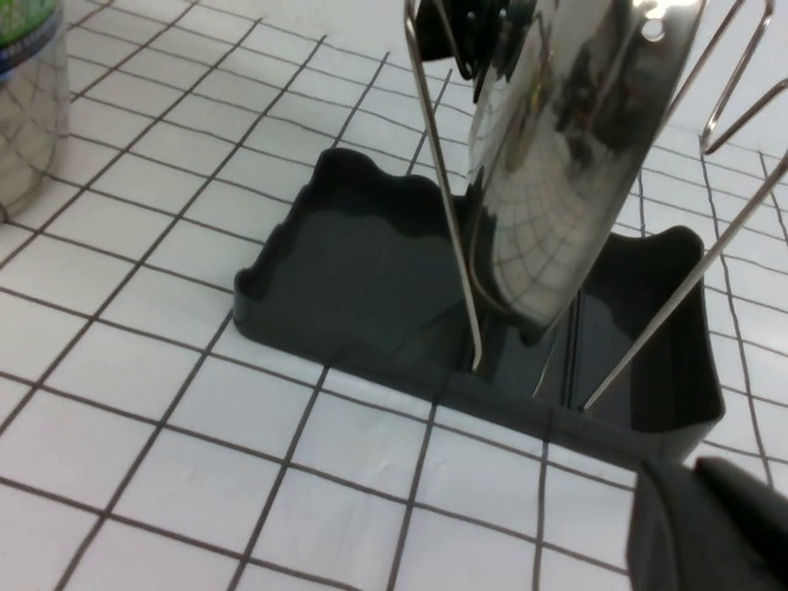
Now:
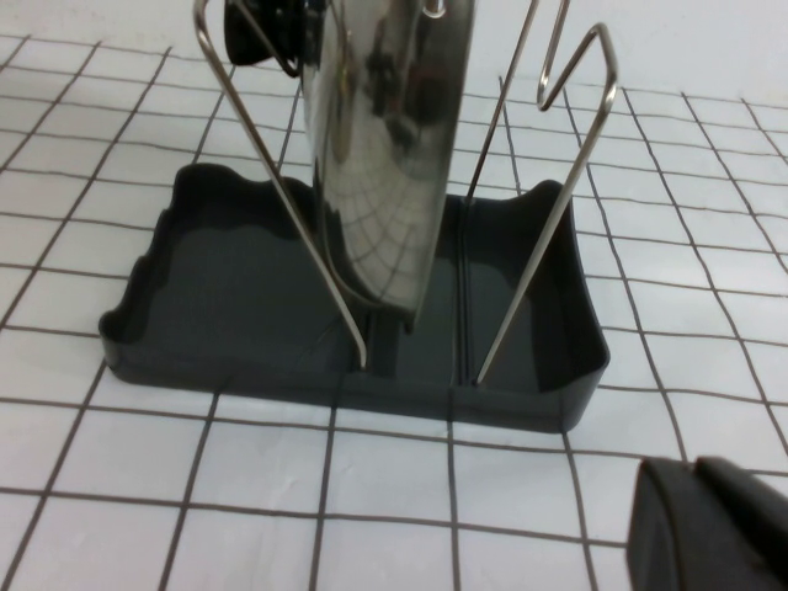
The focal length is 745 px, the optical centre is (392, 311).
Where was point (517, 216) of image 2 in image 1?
[640, 255]
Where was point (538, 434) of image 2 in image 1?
[632, 473]
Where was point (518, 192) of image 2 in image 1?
[643, 233]
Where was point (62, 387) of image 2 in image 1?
[189, 330]
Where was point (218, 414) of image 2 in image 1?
[326, 386]
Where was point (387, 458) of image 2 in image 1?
[480, 463]
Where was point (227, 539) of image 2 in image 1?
[320, 505]
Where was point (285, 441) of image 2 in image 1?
[385, 425]
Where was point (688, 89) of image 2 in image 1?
out of view
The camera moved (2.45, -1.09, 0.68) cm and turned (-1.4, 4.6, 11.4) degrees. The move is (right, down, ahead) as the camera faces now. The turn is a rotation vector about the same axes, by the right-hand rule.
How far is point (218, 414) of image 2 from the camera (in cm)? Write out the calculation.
Same point in image 1: (326, 386)
Lens distortion: small
Corrected for the turn = (326, 386) rotated by (1.4, -4.6, -11.4) degrees = (280, 386)
Disparity in x = 280 - 218 = 62 px
Pixels from centre = 280 - 392 = -112 px
Depth = (focal length * move right - pixels from centre * move ahead) / disparity = (745 * 2.45 - (-112) * 0.68) / 62 = (1825.25 - (-76.16)) / 62 = 1901.41 / 62 = 30.7 cm
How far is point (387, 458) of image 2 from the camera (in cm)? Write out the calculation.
Same point in image 1: (480, 463)
Lens distortion: small
Corrected for the turn = (480, 463) rotated by (1.4, -4.6, -11.4) degrees = (446, 429)
Disparity in x = 446 - 387 = 59 px
Pixels from centre = 446 - 392 = 54 px
Depth = (focal length * move right - pixels from centre * move ahead) / disparity = (745 * 2.45 - 54 * 0.68) / 59 = (1825.25 - 36.72) / 59 = 1788.53 / 59 = 30.3 cm
